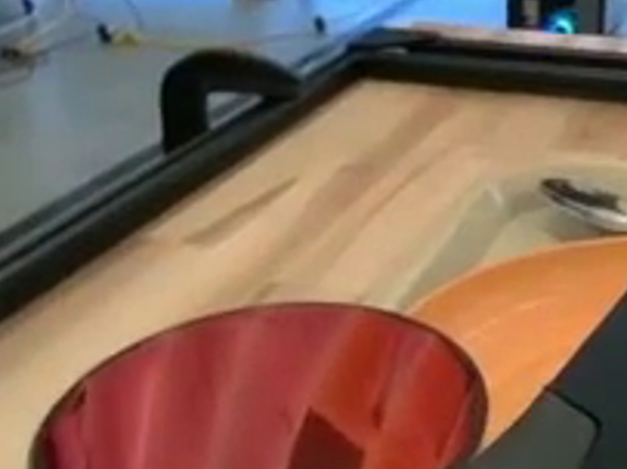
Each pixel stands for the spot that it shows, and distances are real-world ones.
Prompt: dist the spot at (566, 131) to the spot at (29, 384)?
Response: approximately 15.0 inches

Prompt: how much further back is the spot at (44, 168) compared to the spot at (566, 131)
Response: approximately 89.0 inches

Prompt: Which one is closer up, the spot at (430, 229) or the spot at (316, 115)?
Response: the spot at (430, 229)

Prompt: The spot at (63, 124) — depth?
Response: approximately 127.5 inches

Prompt: Estimate the true distance between the spot at (44, 168) and the spot at (430, 229).
Response: approximately 98.5 inches

Prompt: Taking 10 inches as the threshold, is the spot at (29, 384) beyond it from the camera? Return a boolean.
Response: true

Prompt: What distance is the spot at (307, 87) from the camera at?
Response: approximately 29.2 inches

